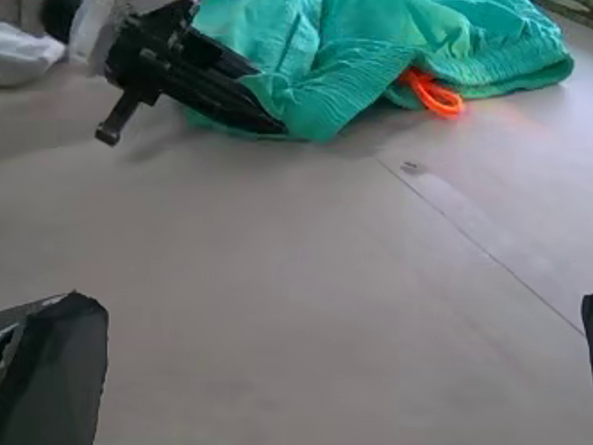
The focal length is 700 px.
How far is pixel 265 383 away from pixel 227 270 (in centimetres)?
6.4

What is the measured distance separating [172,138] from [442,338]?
0.197 metres

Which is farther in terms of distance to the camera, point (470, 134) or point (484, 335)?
point (470, 134)

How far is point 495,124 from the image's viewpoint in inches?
15.66

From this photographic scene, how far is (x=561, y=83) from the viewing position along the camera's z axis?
0.442 m

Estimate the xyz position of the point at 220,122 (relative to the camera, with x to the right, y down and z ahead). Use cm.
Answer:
(-4.2, -5.4, 38.3)

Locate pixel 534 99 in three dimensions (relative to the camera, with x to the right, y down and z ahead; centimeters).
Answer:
(14.3, -7.4, 42.4)

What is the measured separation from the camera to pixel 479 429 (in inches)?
9.10

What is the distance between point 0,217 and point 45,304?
267 mm

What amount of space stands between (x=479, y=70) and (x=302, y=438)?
284 mm

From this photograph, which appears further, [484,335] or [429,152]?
[429,152]

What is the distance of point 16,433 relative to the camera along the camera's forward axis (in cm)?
6.7

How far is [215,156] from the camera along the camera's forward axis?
375 mm

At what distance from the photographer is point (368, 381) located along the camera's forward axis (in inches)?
9.77

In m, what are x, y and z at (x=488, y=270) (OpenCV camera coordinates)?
(0.080, 0.021, 0.295)

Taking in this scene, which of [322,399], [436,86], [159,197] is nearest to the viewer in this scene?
[322,399]

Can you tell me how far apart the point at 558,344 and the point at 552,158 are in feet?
0.451

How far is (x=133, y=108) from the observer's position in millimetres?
372

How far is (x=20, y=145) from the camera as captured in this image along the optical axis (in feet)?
1.257

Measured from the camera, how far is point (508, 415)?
0.236 meters

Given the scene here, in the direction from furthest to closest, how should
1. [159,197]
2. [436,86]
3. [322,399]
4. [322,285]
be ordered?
[436,86]
[159,197]
[322,285]
[322,399]

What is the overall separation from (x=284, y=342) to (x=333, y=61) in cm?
20.0

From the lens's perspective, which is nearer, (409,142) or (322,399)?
(322,399)
